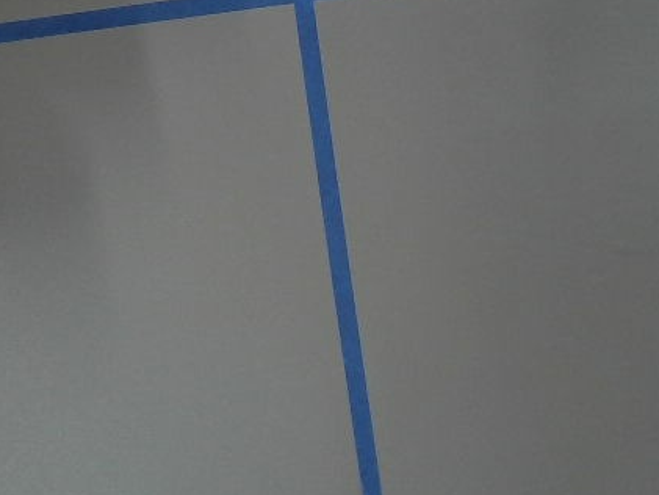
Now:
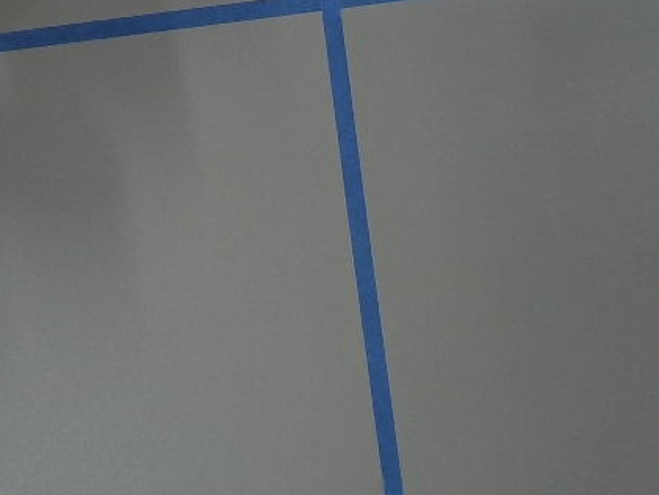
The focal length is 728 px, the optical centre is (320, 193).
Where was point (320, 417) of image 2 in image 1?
[295, 421]
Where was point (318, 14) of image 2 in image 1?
[290, 7]
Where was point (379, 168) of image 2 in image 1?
[355, 166]
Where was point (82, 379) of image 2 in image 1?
[52, 384]
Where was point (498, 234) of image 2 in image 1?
[477, 233]
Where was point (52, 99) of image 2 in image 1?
[16, 97]
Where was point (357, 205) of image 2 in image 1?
[332, 205]
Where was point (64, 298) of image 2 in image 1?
[33, 301]
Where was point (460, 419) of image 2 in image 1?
[439, 422]
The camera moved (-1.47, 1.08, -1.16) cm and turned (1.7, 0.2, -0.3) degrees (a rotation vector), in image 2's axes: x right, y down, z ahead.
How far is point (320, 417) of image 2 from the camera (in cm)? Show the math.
Same point in image 1: (295, 421)
Lens distortion: small
Corrected for the turn = (295, 421) rotated by (-1.7, -0.2, 0.3) degrees = (291, 445)
Disparity in x = 291 - 320 = -29 px
Pixels from centre = 291 - 320 = -29 px
Depth = (focal length × move right - pixels from centre × move ahead) / disparity = (728 × (-1.47) - (-29) × (-1.16)) / (-29) = (-1070.16 - 33.64) / (-29) = -1103.8 / (-29) = 38.1 cm
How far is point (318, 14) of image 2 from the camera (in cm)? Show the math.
Same point in image 1: (290, 7)
Lens distortion: small
Corrected for the turn = (290, 7) rotated by (-1.7, -0.2, 0.3) degrees = (289, 30)
Disparity in x = 289 - 318 = -29 px
Pixels from centre = 289 - 320 = -31 px
Depth = (focal length × move right - pixels from centre × move ahead) / disparity = (728 × (-1.47) - (-31) × (-1.16)) / (-29) = (-1070.16 - 35.96) / (-29) = -1106.12 / (-29) = 38.1 cm
